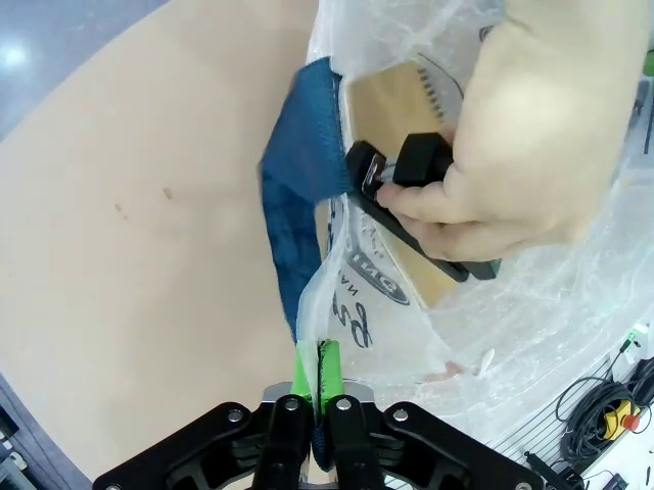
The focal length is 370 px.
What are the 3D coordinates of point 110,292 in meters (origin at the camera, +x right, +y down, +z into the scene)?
(-0.219, 0.041, 0.346)

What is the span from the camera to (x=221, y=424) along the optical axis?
9.1 cm

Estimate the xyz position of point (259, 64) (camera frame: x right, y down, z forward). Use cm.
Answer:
(-6.1, -19.1, 34.0)

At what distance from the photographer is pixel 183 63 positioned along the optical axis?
0.327m

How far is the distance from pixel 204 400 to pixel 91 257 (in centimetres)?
19.9

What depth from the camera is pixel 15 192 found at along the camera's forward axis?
1.019ft

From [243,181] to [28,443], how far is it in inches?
81.95

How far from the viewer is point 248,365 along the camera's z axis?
381 millimetres

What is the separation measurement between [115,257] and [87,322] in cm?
8.3

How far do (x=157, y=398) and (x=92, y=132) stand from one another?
298 mm

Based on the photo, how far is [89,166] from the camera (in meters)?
0.325

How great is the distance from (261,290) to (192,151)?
0.156m

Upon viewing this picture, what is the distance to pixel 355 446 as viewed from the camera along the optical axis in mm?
82

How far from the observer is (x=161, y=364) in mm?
365

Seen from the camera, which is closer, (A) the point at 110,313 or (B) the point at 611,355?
(A) the point at 110,313

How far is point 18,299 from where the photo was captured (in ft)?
1.069

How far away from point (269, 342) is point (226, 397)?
0.273ft

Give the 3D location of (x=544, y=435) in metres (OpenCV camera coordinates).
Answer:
(0.410, 0.333, 0.532)

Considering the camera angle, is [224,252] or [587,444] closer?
[224,252]

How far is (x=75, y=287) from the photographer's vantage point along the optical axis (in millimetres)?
338

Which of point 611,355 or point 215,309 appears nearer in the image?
point 215,309
